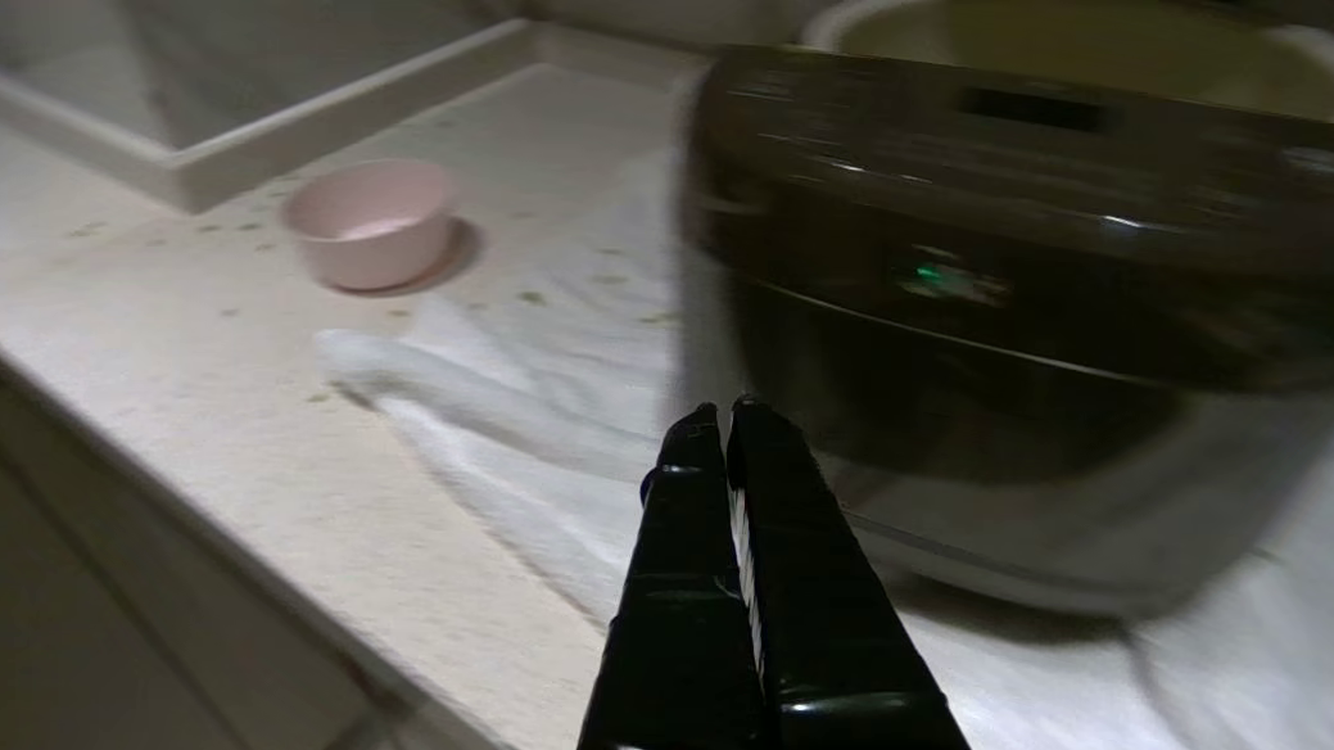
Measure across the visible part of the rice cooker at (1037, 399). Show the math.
Actual size ≈ 18.0 cm
Edges: (1006, 599), (1087, 87)
Size in the image = √((1087 − 1006)² + (599 − 87)²) = 518 px
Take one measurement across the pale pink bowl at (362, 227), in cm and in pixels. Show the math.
Actual size ≈ 10.4 cm
Edges: (294, 241), (450, 210)
Size in the image = √((450 − 294)² + (241 − 210)²) = 159 px
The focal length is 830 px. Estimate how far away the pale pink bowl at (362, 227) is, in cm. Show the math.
Distance from the camera = focal length × actual size / size in the image = 830 × 10.4 / 159 = 54.3 cm
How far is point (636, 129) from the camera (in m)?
0.757
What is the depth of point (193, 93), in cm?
64.5
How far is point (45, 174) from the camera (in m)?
0.730
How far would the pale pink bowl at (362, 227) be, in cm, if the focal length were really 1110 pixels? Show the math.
Distance from the camera = focal length × actual size / size in the image = 1110 × 10.4 / 159 = 72.6 cm
